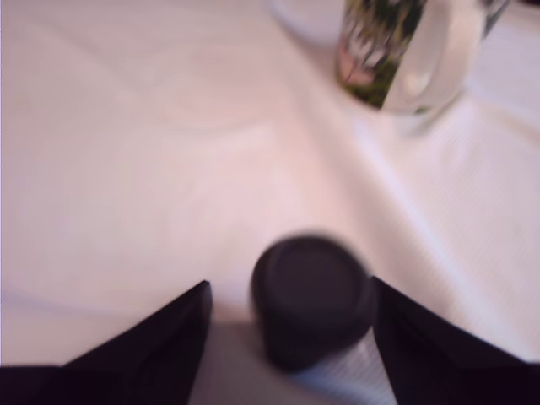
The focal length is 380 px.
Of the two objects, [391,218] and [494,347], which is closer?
[494,347]

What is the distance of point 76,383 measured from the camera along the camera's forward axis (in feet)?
0.207

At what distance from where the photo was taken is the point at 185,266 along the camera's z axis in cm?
15.0

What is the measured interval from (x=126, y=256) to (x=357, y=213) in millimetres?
97

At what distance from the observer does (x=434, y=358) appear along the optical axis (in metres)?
0.085

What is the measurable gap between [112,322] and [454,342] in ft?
0.355

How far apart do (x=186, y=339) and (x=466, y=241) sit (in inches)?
4.72

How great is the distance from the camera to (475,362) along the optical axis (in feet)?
0.256

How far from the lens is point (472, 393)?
71mm

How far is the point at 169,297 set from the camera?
142mm

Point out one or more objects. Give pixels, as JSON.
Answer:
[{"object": "grey coffee capsule", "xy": [312, 299]}, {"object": "cup", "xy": [405, 51]}]

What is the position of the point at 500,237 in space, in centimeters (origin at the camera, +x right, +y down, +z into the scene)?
(9.7, 1.6, 16.4)

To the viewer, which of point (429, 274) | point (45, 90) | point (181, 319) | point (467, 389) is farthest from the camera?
point (45, 90)

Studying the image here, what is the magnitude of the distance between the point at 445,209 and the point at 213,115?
125 mm

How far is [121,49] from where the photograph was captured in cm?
23.6

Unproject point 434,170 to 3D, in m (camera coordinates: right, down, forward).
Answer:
(0.077, -0.015, 0.183)

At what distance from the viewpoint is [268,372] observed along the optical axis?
128mm

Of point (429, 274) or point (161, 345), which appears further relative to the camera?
point (429, 274)
